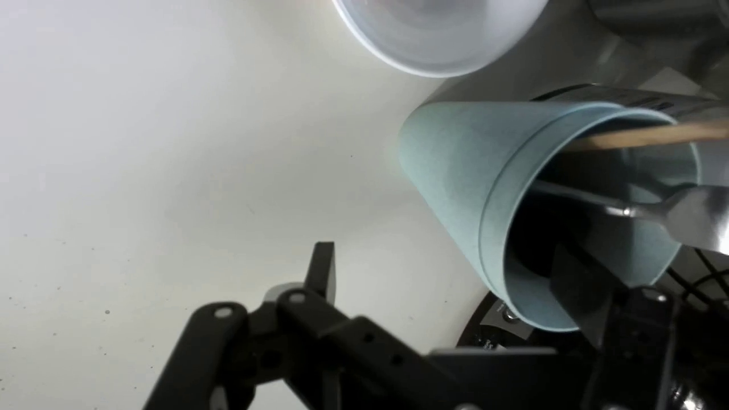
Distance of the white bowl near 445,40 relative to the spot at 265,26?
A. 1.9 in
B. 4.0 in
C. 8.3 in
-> B
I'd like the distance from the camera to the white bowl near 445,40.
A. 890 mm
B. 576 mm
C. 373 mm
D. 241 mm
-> D
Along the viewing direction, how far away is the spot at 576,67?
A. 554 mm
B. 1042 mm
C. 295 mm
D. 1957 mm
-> C
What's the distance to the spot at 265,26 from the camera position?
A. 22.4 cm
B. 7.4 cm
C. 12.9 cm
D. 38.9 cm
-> A
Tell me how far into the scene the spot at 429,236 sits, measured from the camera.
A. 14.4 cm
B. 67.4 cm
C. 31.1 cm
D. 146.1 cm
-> C
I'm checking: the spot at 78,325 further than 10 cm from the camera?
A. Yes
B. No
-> A
